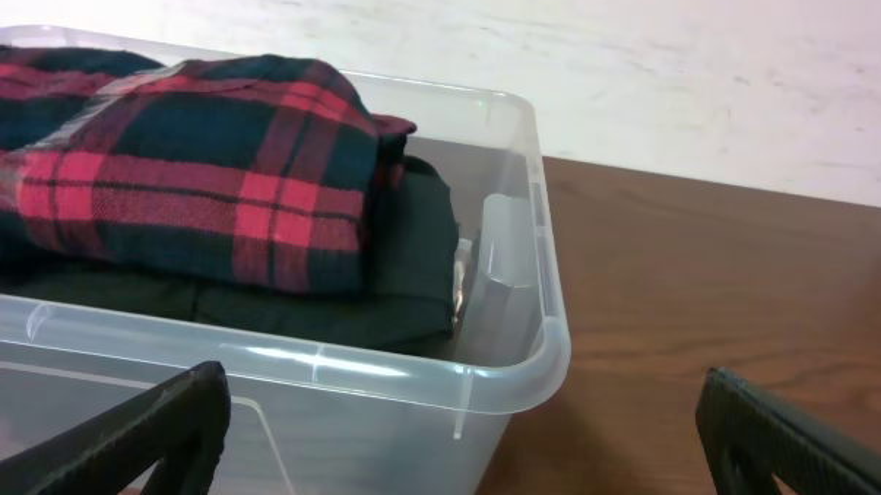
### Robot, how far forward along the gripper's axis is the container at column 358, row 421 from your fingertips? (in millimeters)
49 mm

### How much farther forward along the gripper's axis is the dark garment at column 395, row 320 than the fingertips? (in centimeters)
10 cm

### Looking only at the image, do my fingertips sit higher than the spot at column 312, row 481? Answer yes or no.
yes

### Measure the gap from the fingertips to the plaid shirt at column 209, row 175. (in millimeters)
145 mm

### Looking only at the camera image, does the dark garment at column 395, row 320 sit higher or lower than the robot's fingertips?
higher

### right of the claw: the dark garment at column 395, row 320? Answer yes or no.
no

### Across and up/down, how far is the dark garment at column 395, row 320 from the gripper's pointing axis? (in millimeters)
left by 30 mm, down by 49 mm

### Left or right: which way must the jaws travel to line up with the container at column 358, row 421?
left

